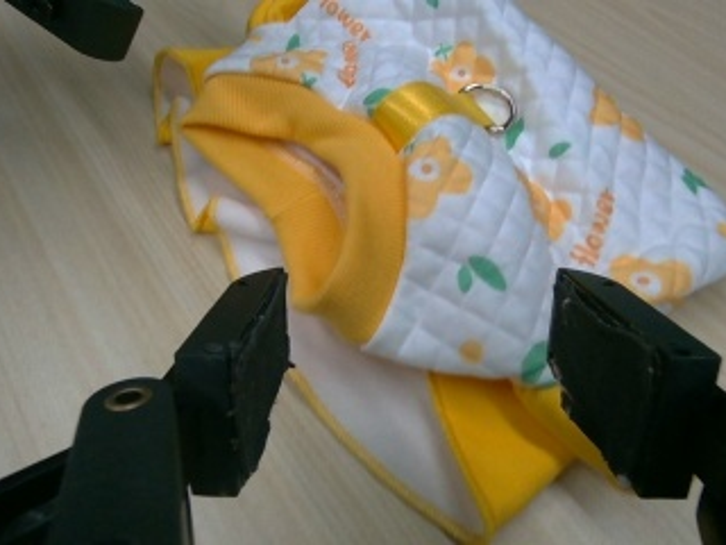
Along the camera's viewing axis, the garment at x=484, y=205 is 15.2 centimeters out.
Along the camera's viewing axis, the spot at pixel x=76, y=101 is 23.3 centimeters out.
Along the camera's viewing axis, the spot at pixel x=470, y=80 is 20.1 centimeters out.
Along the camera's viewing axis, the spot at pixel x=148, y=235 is 19.6 centimeters out.
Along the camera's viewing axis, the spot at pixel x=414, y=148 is 16.1 centimeters out.
